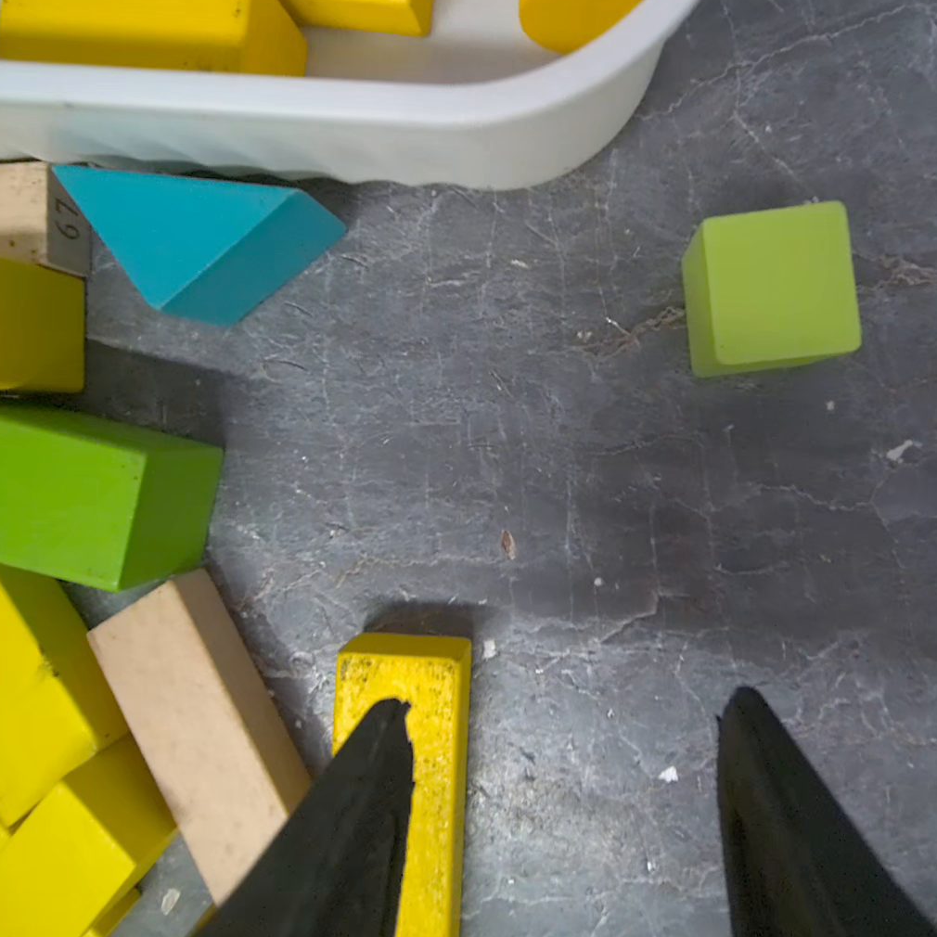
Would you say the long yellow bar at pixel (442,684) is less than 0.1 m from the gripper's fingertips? Yes
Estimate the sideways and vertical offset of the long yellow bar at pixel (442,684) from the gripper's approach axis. Left 0.027 m and down 0.033 m
